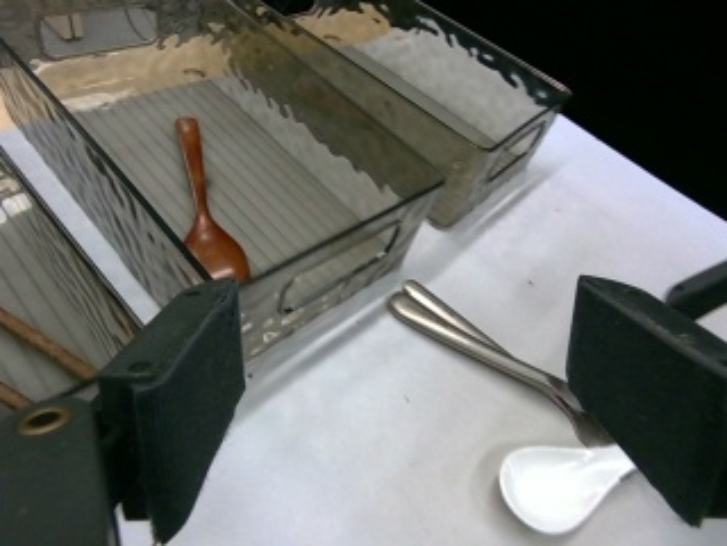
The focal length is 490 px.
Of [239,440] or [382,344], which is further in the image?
[382,344]

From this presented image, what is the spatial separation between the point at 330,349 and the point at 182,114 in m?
0.227

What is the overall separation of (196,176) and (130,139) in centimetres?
6.4

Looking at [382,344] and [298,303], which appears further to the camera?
[382,344]

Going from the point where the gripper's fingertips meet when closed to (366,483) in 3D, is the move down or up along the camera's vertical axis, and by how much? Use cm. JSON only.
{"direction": "down", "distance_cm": 9.5}

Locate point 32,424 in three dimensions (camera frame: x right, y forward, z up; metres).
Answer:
(-0.042, 0.062, -0.019)

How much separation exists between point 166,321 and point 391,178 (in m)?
0.250

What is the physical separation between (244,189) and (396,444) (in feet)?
0.653

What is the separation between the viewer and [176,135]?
0.364 m

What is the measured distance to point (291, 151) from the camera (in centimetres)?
37.9

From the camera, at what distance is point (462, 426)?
0.895 ft

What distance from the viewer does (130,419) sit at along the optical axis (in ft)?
0.209

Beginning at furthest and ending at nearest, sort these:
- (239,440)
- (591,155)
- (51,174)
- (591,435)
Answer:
(591,155), (51,174), (591,435), (239,440)

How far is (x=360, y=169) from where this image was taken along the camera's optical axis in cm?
33.2

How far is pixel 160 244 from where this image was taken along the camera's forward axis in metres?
0.227

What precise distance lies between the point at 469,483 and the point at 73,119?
0.269m

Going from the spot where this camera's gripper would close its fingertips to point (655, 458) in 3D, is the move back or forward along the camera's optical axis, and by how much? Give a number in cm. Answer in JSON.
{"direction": "back", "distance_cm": 3.7}

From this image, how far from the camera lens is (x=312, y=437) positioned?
0.248 meters

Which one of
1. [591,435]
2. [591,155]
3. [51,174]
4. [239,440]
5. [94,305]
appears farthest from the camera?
[591,155]

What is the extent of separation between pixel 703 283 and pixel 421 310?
148mm

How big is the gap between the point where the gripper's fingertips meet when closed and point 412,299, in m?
0.204

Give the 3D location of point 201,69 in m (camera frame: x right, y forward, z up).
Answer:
(-0.137, 0.417, 0.172)

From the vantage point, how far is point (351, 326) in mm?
297

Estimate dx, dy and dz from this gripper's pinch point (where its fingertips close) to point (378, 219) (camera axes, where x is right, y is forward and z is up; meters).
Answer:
(-0.003, 0.135, 0.034)

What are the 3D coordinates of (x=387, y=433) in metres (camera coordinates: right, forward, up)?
(0.013, 0.260, -0.084)

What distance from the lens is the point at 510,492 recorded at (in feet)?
0.786

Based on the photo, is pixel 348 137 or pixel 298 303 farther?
pixel 348 137
